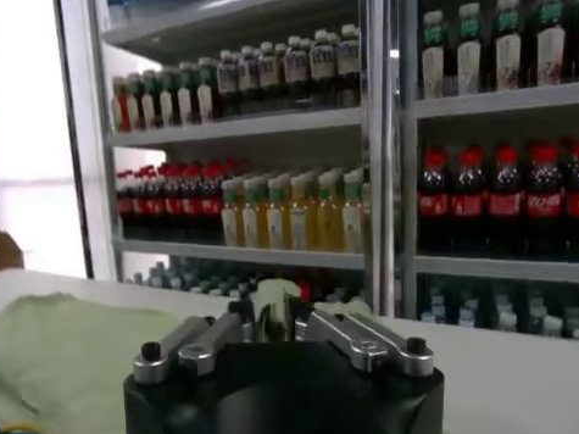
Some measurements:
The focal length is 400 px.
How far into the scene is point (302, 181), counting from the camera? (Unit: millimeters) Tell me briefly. The distance between the lens and point (302, 181) is 1082 millimeters.
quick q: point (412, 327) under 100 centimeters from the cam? yes
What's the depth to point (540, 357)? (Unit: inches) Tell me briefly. The distance between the lens and point (540, 357) is 14.9 inches.
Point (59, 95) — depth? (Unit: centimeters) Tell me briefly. Point (59, 95) is at a depth of 219.9 centimeters.
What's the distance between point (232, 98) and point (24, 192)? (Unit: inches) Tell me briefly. The distance of point (232, 98) from point (24, 192) is about 80.7 inches.
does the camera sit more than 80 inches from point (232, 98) no
